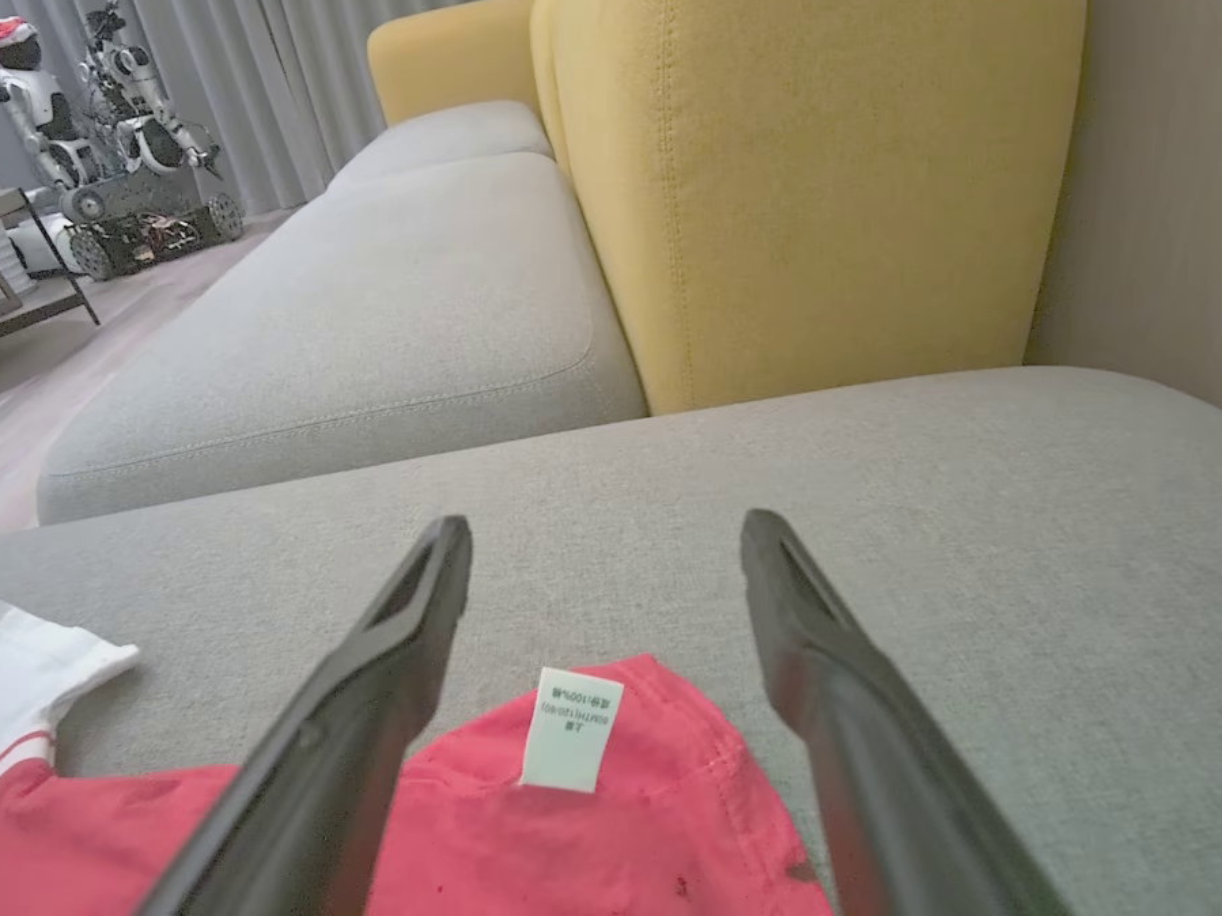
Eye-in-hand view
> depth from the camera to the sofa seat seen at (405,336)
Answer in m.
Approximately 0.619 meters.
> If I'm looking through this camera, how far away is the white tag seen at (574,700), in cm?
Approximately 19.4 centimeters.
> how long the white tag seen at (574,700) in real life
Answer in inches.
Approximately 1.3 inches.
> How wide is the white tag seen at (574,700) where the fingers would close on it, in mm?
Approximately 22 millimeters.
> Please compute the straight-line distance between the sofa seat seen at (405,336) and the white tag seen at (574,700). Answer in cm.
Approximately 49.9 centimeters.
